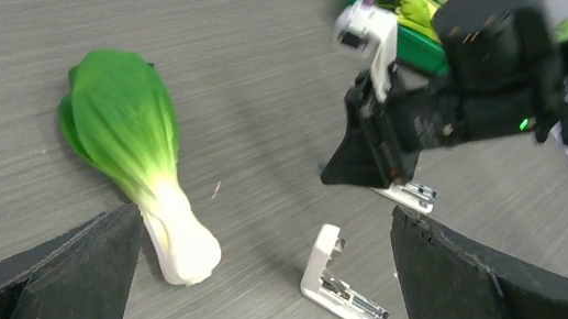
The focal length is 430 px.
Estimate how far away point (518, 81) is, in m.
0.303
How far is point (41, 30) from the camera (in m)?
0.474
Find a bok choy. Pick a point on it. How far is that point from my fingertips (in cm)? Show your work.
Where the fingertips would meet: pixel (264, 213), depth ≈ 14.9 cm
Bok choy: pixel (118, 122), depth ≈ 39.2 cm
Ahead = object depth - fingertip depth = 39.2 - 14.9 = 24.3 cm
Right of the fingertips ≈ -13.9 cm
Down from the fingertips ≈ -5.3 cm
Straight-line distance = sqrt(ahead^2 + right^2 + down^2) = sqrt(24.3^2 + (-13.9)^2 + (-5.3)^2) = 28.5 cm
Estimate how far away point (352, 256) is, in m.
0.507
